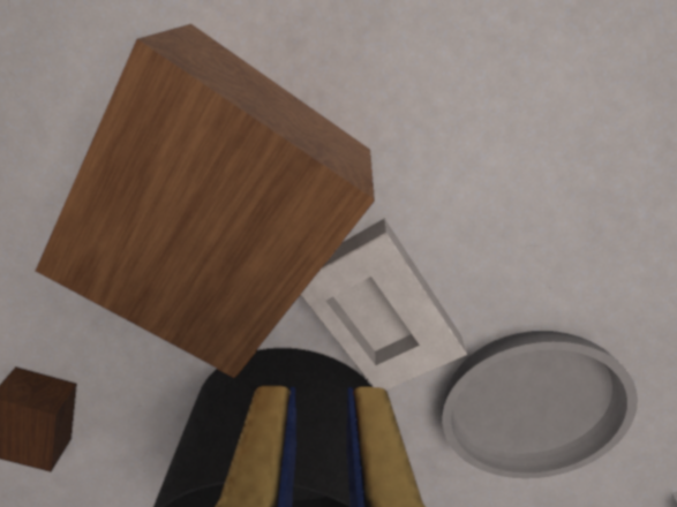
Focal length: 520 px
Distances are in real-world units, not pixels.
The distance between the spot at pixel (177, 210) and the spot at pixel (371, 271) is 7.8 cm.
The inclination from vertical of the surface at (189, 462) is 1 deg.
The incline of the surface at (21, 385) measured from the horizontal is 90 deg.
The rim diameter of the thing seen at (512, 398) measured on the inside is 7.3 cm.
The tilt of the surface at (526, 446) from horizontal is 0 deg.
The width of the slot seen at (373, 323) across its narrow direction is 2.1 cm.
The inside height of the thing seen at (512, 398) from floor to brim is 1.0 cm.
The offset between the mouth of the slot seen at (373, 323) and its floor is 1.0 cm.
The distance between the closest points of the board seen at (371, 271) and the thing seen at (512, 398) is 0.7 cm.
